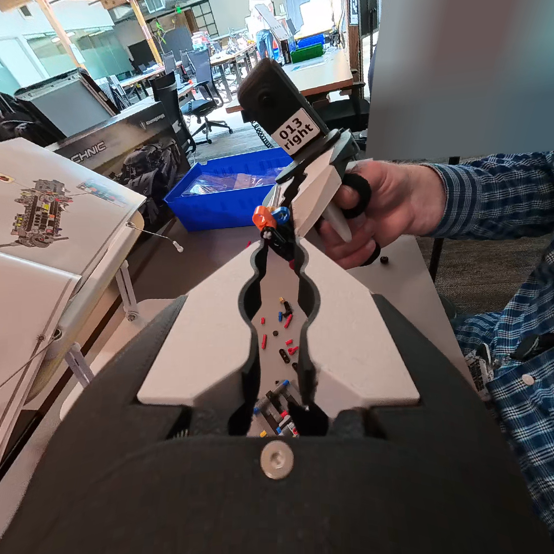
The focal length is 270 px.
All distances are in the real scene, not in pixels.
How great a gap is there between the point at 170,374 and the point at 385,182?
233 mm

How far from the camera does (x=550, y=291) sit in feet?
0.881

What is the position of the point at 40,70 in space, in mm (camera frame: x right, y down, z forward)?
(-4290, -3770, 4903)

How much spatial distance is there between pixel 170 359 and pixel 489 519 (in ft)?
0.229

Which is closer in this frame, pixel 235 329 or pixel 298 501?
pixel 298 501

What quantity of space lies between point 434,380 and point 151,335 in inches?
3.00

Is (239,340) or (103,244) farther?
(103,244)

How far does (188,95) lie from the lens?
12.664 ft

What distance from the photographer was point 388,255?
18.90 inches

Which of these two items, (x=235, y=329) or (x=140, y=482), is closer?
(x=140, y=482)

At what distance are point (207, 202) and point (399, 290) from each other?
1.457 feet

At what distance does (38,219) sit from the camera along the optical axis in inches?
13.31

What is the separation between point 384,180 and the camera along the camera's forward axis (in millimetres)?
235

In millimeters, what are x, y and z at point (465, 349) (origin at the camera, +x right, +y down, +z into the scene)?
(305, 115, 443)

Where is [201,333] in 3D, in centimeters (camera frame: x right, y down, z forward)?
(-2.2, 1.6, 8.0)

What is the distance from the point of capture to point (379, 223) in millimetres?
267

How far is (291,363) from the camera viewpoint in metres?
0.378

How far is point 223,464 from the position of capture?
0.050 m

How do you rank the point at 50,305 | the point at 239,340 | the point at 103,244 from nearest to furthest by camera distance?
the point at 239,340
the point at 50,305
the point at 103,244

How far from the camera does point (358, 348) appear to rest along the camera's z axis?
0.075 m

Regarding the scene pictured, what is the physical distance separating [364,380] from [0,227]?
1.360ft

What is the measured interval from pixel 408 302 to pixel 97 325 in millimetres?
557

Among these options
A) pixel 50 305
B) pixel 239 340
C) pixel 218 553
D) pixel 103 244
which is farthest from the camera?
pixel 103 244
